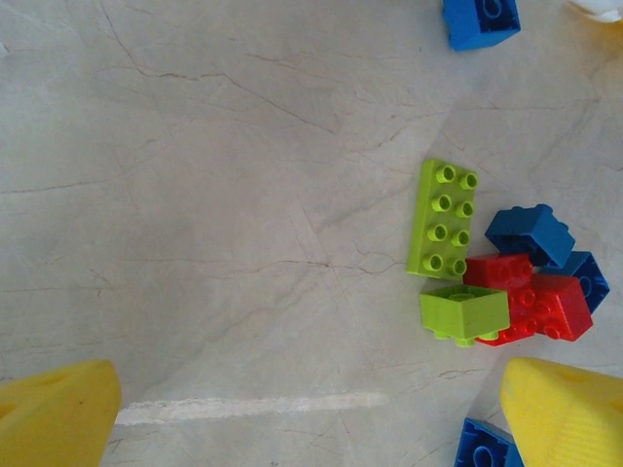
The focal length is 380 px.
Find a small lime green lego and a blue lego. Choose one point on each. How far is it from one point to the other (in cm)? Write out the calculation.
Small lime green lego: at (440, 237), depth ≈ 20.3 cm
Blue lego: at (531, 231), depth ≈ 20.2 cm
Gap in the image plane ≈ 4.8 cm
Depth gap = 20.3 − 20.2 = 0.1 cm
Straight-line distance = √(gap in the image plane² + depth gap²) = √(4.8² + 0.1²) = 4.8 cm
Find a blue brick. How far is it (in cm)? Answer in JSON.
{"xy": [580, 267], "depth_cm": 23.0}
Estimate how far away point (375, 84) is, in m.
0.204
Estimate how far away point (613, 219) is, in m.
0.273
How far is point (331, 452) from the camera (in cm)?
19.2
